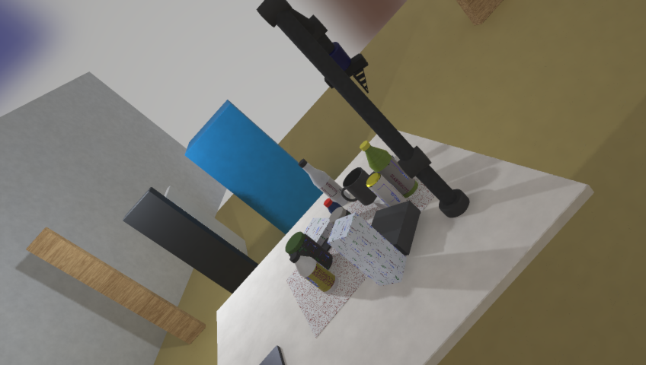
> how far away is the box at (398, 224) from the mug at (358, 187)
Around 0.28 meters
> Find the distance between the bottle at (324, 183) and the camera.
Around 1.43 meters
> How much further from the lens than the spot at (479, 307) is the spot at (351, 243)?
Around 0.15 meters
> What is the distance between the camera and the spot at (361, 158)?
Around 1.65 meters
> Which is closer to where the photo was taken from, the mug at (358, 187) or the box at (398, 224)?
The box
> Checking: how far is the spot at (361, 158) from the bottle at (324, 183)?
Around 0.28 meters
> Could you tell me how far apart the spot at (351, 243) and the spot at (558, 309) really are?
Around 0.83 meters
